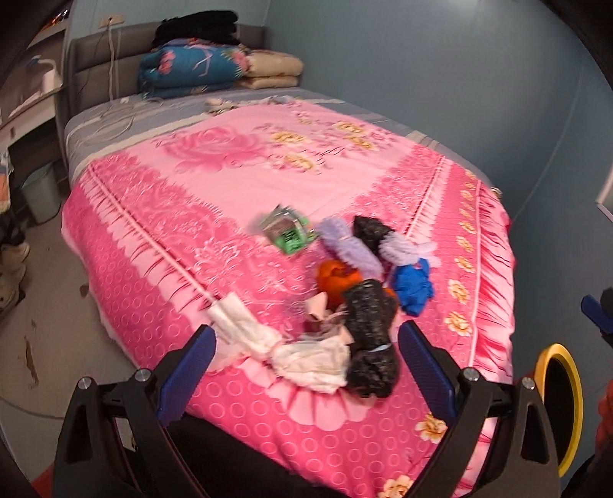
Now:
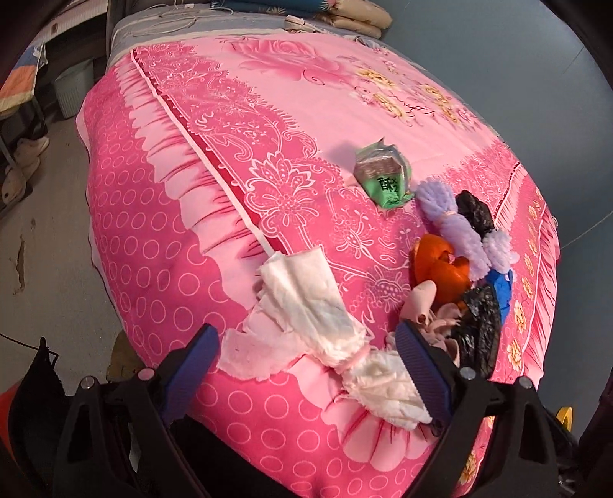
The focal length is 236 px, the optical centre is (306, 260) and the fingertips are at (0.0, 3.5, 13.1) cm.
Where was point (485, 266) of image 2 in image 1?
[376, 266]
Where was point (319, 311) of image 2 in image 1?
[243, 326]
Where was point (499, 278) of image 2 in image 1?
[405, 270]
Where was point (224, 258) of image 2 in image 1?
[191, 312]
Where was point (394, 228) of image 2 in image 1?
[301, 265]
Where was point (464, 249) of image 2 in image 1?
[353, 262]
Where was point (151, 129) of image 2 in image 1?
[127, 240]
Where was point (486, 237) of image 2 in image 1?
[381, 244]
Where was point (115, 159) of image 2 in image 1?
[109, 265]
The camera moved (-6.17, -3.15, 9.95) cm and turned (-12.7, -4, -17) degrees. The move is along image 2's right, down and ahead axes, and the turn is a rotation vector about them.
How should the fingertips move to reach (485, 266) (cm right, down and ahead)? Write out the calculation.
Match in image 1: (376, 266)
Lens distortion: too large to triangulate
Depth ≈ 17.6 cm
Right of the camera ≈ 17.0 cm
Down from the camera ≈ 0.5 cm
Offset = (right, down, depth) − fingertips = (17.0, 0.5, 17.6) − (0.0, 3.5, 13.1) = (17.0, -3.0, 4.5) cm
Is that point where the fingertips would close? no
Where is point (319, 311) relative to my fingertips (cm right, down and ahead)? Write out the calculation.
Match in image 1: (243, 326)
Lens distortion: too large to triangulate
Depth ≈ 12.9 cm
Right of the camera = (x − centre x) × depth ÷ focal length = (319 − 306) × 12.9 ÷ 236 = 0.7 cm
Down from the camera = (y − centre y) × depth ÷ focal length = (311 − 260) × 12.9 ÷ 236 = 2.8 cm
Offset = (right, down, depth) − fingertips = (0.7, 2.8, 12.9) − (0.0, 3.5, 13.1) = (0.7, -0.7, -0.2) cm
Is that point where the fingertips would close? yes
